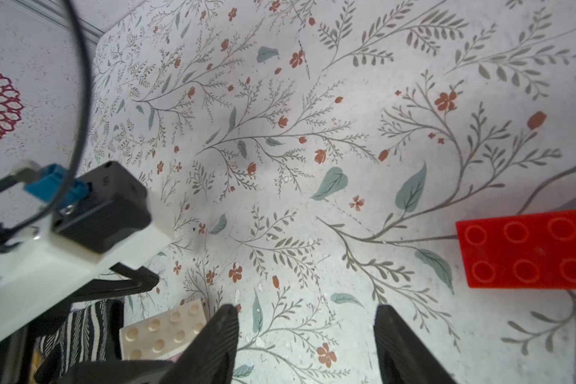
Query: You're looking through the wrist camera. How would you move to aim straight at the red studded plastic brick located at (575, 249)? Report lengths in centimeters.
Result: right: 11.5 cm; up: 1.6 cm
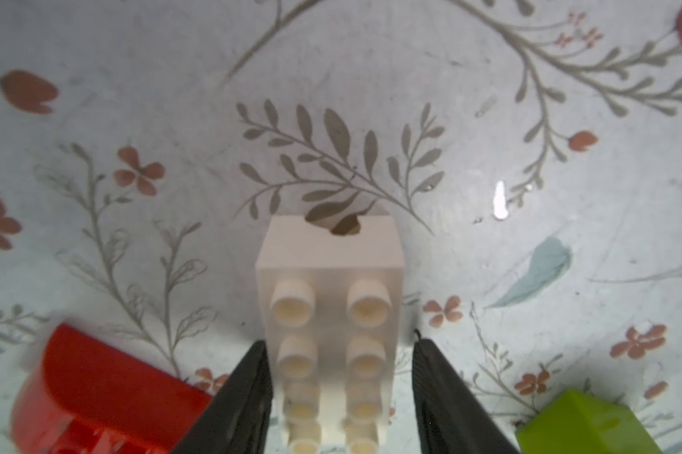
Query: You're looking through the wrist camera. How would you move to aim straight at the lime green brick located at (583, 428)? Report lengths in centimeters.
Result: right: 8.1 cm; down: 3.1 cm
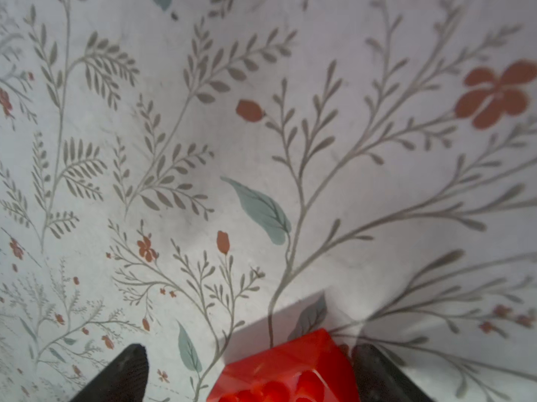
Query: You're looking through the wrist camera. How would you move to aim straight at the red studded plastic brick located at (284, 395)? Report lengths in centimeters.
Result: right: 1.2 cm; down: 1.0 cm
